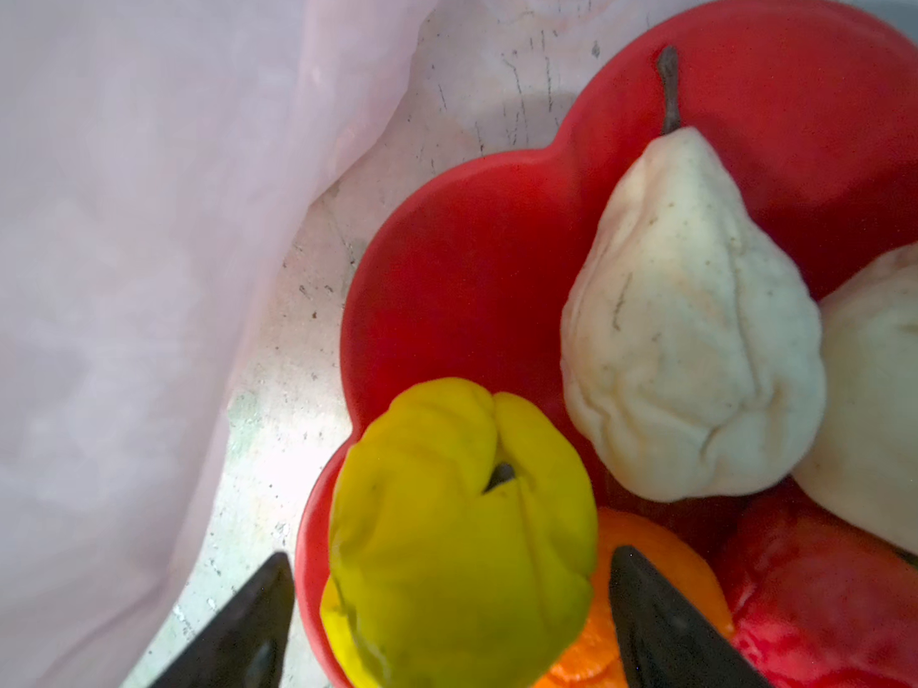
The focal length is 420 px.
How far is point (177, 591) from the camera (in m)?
0.189
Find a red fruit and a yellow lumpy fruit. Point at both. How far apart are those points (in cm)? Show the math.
Red fruit: at (850, 599), depth ~ 9.6 cm
Yellow lumpy fruit: at (453, 536), depth ~ 8.3 cm
Difference in the image plane ~ 9.3 cm
Depth difference = 9.6 - 8.3 = 1.3 cm
Straight-line distance = sqrt(difference in the image plane**2 + depth difference**2) = sqrt(9.3**2 + 1.3**2) = 9.4 cm
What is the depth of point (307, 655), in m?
0.180
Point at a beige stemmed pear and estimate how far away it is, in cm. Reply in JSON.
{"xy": [689, 339], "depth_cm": 9.3}
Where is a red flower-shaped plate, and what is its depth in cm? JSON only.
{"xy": [453, 276], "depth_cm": 12.6}
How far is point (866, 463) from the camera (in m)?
0.098
